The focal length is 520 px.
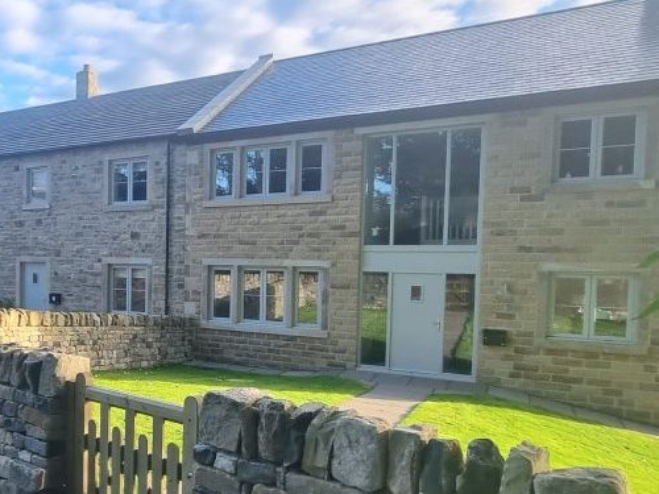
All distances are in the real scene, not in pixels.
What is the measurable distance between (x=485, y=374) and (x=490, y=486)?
8411mm

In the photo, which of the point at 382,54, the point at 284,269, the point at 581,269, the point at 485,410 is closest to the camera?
the point at 485,410

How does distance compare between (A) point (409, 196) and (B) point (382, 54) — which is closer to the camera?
(A) point (409, 196)

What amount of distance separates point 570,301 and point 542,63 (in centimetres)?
520

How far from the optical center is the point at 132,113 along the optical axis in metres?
16.8

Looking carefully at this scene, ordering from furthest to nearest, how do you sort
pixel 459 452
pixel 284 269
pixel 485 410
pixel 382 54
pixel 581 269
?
pixel 382 54 > pixel 284 269 > pixel 581 269 > pixel 485 410 > pixel 459 452

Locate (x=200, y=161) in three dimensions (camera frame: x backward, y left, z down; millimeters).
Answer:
(-13321, 3353, -2230)

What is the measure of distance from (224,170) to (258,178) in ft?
3.59

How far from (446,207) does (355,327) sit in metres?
3.25

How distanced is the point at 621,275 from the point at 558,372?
2.09 m

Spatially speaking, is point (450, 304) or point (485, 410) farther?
point (450, 304)

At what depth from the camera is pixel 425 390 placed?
979 cm

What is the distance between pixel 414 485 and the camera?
2692 millimetres

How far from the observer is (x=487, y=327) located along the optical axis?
10.5m

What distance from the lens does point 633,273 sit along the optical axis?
380 inches

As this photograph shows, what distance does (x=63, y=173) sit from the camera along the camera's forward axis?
15450 millimetres

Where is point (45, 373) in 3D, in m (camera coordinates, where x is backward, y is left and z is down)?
(-4.32, 2.43, 1.08)

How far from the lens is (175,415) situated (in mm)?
3779

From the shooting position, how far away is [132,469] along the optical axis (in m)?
3.95

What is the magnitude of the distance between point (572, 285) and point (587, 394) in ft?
6.58

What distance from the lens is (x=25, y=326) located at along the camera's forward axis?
9541mm

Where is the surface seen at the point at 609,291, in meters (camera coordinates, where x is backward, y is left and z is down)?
(-9.82, -5.09, 0.81)

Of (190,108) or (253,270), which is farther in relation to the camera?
(190,108)
